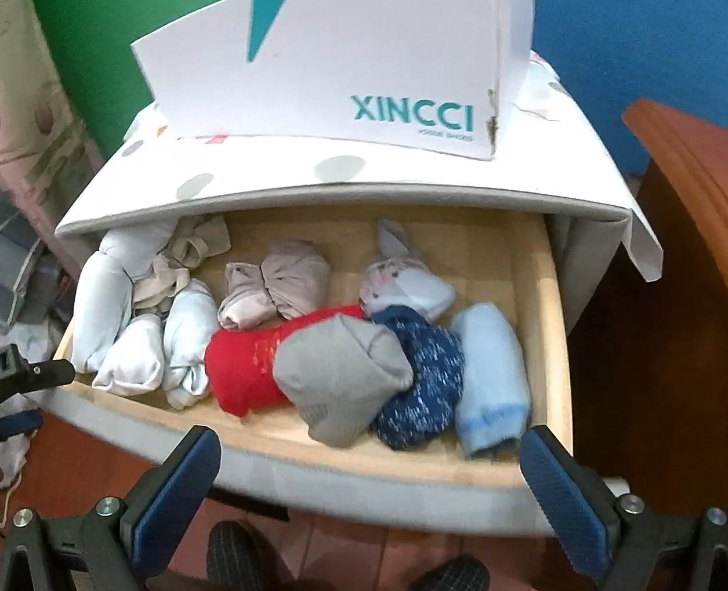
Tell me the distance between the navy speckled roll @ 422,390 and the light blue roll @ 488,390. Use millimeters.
About 42 millimeters.

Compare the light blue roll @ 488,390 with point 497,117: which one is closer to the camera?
Point 497,117.

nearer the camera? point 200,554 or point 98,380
Point 98,380.

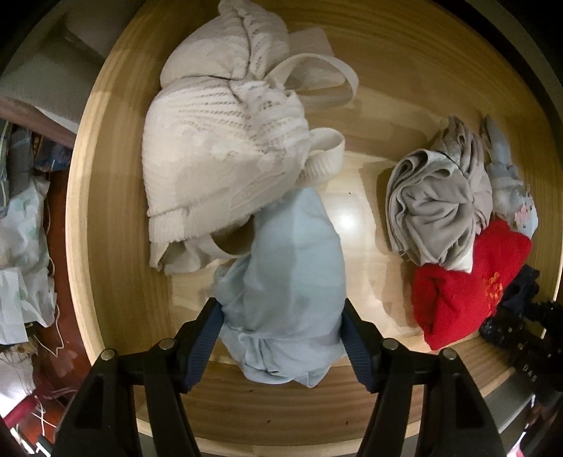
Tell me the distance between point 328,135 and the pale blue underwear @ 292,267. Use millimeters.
About 59 millimeters.

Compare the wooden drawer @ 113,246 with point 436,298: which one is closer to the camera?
The wooden drawer @ 113,246.

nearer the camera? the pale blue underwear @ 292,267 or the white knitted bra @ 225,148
The white knitted bra.

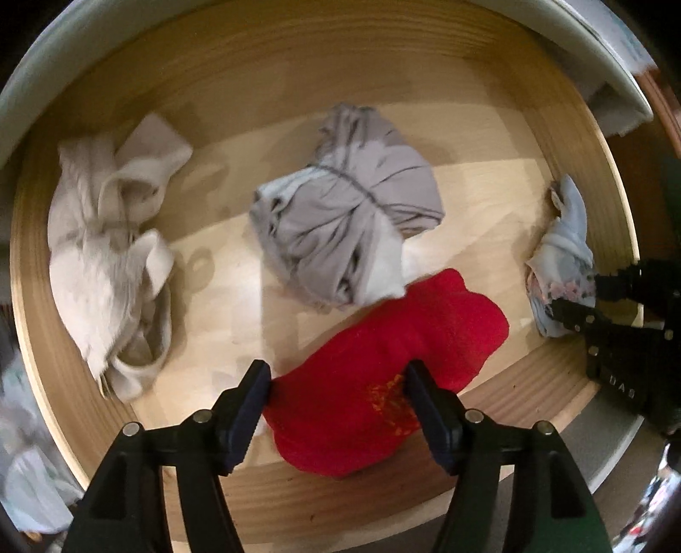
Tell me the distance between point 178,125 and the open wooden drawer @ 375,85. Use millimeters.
About 135 millimeters.

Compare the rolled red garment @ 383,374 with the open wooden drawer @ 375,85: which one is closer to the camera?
The rolled red garment.

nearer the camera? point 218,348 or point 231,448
Point 231,448.

